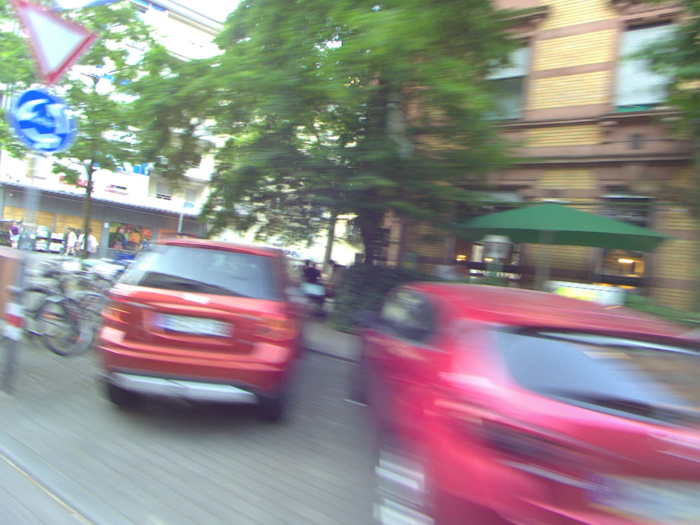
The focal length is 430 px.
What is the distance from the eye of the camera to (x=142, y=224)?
29574 mm

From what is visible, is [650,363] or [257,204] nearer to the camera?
[650,363]

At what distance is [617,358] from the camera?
218 centimetres

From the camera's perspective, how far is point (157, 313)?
11.2 ft

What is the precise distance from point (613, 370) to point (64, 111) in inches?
202

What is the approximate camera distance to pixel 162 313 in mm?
3386

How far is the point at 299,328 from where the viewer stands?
4.02 metres

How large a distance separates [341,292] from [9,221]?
84.2 feet

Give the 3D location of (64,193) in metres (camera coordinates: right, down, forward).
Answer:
(-17.13, -3.98, 25.13)

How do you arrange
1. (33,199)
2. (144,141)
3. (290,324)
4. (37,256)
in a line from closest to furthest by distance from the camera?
1. (290,324)
2. (144,141)
3. (37,256)
4. (33,199)

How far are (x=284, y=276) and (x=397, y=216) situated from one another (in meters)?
3.26

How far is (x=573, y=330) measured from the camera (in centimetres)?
207

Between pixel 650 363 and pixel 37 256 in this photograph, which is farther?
pixel 37 256

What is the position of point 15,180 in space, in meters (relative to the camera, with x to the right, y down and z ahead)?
(-20.27, -4.75, 25.22)

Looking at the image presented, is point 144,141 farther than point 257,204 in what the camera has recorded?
No

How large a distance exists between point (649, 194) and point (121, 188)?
115ft

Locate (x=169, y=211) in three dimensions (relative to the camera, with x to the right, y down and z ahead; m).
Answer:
(-12.24, -3.30, 28.72)

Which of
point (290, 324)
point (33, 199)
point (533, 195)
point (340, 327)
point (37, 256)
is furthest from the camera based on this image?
point (33, 199)

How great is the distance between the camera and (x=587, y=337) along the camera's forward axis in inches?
81.1

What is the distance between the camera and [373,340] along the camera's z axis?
4091mm

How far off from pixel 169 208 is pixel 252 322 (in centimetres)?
2913

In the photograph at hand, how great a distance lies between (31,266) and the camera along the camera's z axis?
16.9 metres

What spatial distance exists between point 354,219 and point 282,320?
171 inches
